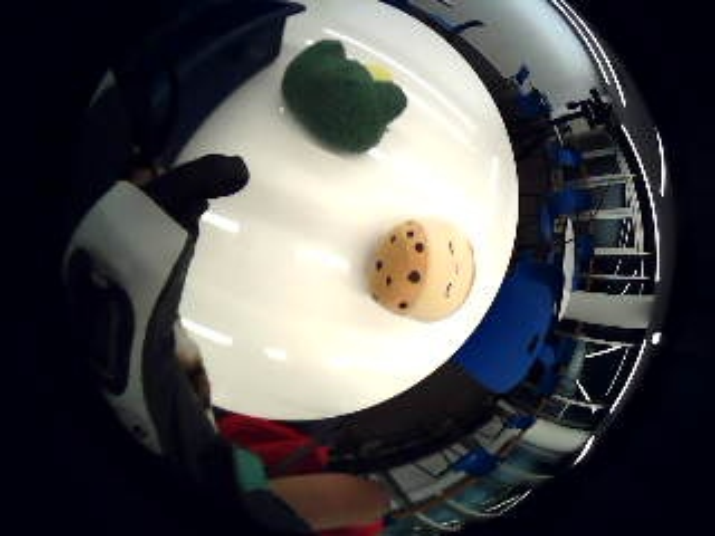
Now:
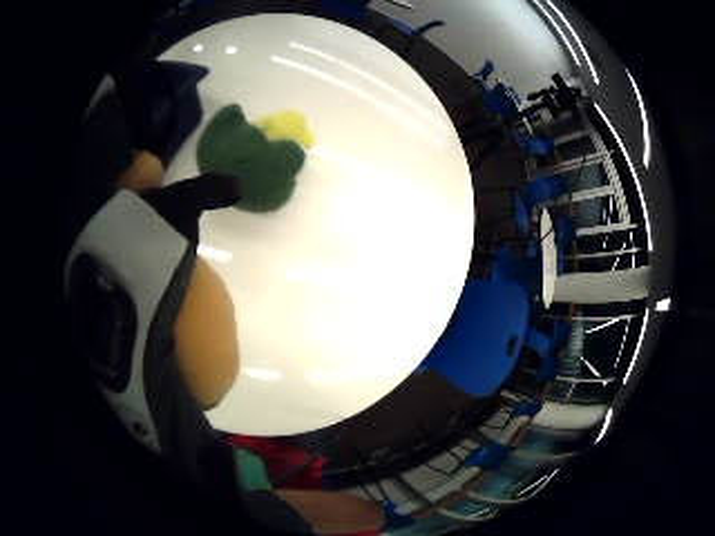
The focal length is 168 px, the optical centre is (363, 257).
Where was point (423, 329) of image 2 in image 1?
[471, 310]
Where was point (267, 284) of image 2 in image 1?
[339, 232]
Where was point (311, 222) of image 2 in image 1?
[390, 177]
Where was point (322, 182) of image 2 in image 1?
[401, 142]
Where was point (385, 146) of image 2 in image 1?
[451, 125]
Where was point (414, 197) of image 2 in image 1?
[474, 178]
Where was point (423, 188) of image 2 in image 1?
[480, 172]
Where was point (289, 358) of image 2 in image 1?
[348, 323]
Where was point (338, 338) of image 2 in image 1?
hidden
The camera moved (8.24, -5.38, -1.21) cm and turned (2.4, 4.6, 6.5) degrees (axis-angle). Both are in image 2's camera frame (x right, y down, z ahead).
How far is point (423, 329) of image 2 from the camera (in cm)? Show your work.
Same point in image 1: (471, 310)
Lens distortion: too large to triangulate
Estimated depth ≈ 32.5 cm
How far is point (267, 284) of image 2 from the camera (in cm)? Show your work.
Same point in image 1: (339, 232)
Lens distortion: too large to triangulate
Estimated depth ≈ 20.6 cm
